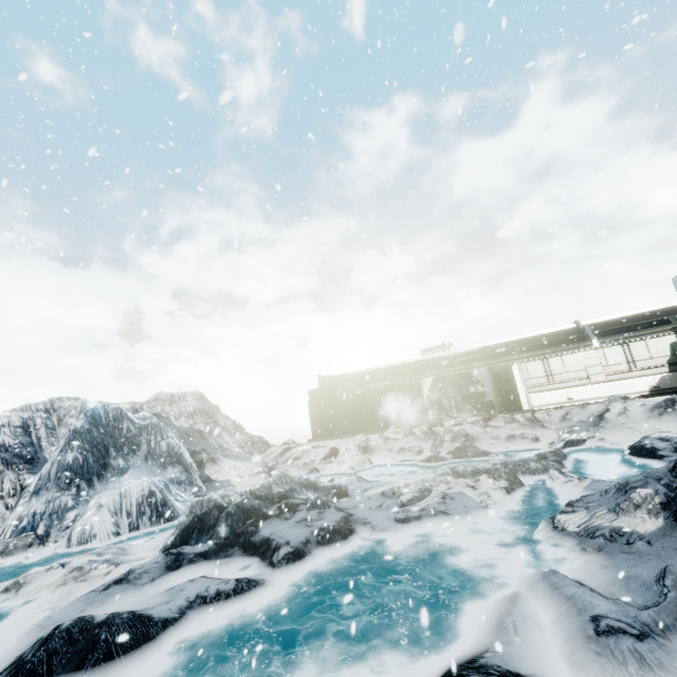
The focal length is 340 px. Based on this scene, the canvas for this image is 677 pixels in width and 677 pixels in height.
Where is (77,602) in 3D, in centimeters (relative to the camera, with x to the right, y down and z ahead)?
(-465, 471, 604)

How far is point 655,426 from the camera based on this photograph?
12.4 m

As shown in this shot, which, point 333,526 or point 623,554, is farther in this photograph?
point 333,526

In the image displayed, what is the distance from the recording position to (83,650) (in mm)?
4348

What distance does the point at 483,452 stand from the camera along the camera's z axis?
13.6 meters

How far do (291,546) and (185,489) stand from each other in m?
9.72

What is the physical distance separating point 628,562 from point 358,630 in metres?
3.72

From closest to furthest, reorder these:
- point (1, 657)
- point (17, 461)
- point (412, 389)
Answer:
point (1, 657) → point (17, 461) → point (412, 389)

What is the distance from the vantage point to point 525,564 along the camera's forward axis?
526cm

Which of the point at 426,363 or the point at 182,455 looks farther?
the point at 426,363

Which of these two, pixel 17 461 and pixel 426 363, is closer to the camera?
pixel 17 461

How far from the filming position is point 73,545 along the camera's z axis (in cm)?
992

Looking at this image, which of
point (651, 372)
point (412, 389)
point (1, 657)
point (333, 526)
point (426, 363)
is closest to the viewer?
point (1, 657)

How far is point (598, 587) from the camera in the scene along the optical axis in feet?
13.8

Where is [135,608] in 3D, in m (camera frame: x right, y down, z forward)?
(-3.32, 4.43, 5.55)

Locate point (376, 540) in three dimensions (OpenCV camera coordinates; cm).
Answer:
(78, 419, 704)

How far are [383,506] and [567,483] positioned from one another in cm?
454

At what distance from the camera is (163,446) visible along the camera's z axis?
16672mm

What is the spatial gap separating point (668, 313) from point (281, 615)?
23.5 m

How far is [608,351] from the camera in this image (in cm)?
1742

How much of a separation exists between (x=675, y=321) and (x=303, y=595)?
70.7 feet

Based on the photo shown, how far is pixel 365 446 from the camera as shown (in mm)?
17219

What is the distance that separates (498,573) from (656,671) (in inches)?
92.1
